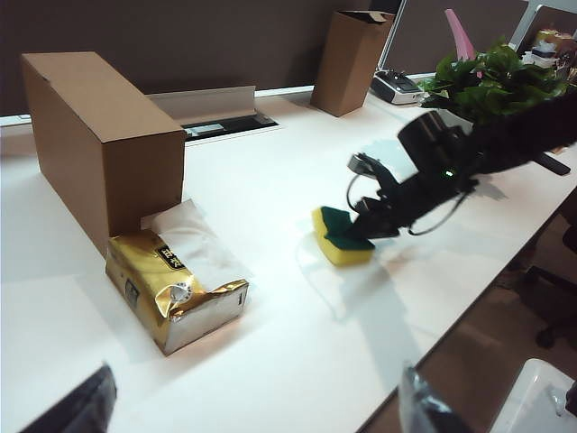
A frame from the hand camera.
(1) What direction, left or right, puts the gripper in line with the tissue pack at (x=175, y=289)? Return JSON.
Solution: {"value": "left"}
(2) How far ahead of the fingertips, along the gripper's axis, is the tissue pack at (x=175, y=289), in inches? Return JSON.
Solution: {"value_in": 10.4}
